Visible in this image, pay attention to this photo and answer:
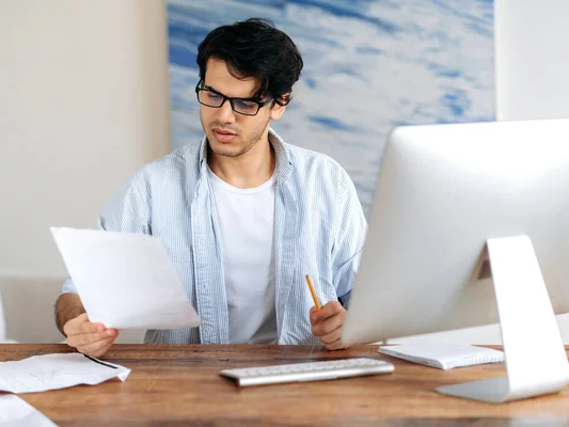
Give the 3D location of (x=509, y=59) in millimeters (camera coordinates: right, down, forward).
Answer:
(853, -584, 3015)

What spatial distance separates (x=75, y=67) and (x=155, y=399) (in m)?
2.04

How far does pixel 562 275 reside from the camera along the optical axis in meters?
1.46

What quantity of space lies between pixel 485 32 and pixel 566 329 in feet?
3.81

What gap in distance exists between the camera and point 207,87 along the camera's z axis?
210 centimetres

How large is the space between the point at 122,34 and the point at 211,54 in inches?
38.8

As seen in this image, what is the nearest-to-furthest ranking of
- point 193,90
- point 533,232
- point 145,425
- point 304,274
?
point 145,425 → point 533,232 → point 304,274 → point 193,90

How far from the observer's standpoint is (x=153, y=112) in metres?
3.03

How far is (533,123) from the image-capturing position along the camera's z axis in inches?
49.7

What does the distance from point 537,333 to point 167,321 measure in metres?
0.67

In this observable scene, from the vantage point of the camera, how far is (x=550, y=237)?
138 cm

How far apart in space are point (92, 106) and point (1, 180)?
46 centimetres

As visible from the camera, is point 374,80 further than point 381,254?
Yes

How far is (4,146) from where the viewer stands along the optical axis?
3.08m

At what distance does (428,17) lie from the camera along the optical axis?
117 inches

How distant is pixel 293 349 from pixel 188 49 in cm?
159

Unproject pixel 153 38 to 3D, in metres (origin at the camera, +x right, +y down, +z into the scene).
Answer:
(-0.50, -0.66, 3.01)

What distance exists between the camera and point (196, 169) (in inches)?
84.4

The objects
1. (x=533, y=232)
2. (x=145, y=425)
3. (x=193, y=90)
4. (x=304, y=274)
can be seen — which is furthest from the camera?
(x=193, y=90)

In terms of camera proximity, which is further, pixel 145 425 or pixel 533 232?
pixel 533 232

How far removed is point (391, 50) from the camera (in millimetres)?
2976

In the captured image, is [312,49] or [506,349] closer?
[506,349]

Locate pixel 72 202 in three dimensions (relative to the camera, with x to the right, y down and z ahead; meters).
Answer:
(-0.82, -0.04, 3.08)
